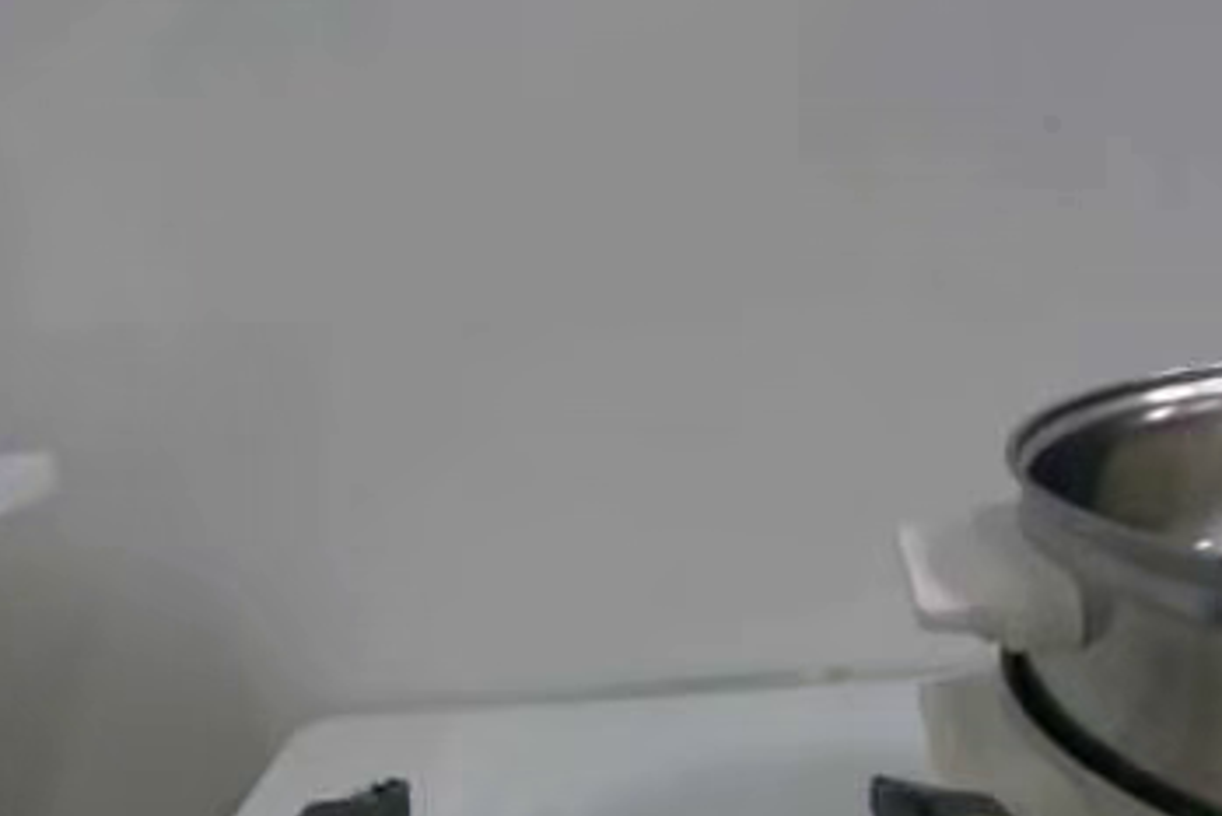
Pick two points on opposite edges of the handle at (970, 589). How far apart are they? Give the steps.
Actual size ≈ 4.2 cm
Edges: (911, 603), (1058, 569)
Size in the image = √((1058 − 911)² + (603 − 569)²) = 151 px
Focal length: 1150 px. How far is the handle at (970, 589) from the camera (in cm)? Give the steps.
Depth = focal length × actual size ÷ size in the image = 1150 × 4.2 ÷ 151 = 32.0 cm
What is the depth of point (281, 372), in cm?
71.8
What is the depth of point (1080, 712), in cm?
33.2
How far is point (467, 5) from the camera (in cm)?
64.5
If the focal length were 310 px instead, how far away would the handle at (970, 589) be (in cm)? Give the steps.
Depth = focal length × actual size ÷ size in the image = 310 × 4.2 ÷ 151 = 8.6 cm
